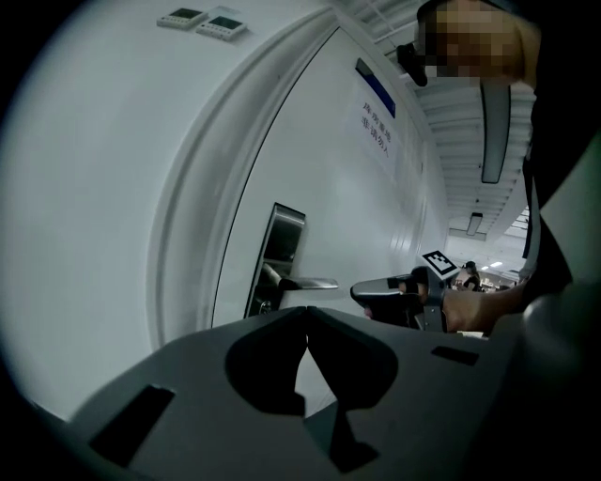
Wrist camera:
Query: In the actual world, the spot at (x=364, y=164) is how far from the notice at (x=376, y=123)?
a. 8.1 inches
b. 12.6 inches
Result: a.
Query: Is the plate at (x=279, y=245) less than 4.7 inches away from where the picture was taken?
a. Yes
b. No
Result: b.
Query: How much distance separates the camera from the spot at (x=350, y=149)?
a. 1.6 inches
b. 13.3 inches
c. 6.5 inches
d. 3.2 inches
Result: b.
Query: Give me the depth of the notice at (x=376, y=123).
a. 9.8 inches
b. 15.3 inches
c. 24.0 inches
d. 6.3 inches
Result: b.
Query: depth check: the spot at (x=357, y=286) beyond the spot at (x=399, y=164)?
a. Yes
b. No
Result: b.
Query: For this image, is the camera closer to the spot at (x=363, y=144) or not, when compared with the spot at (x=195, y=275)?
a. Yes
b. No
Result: b.
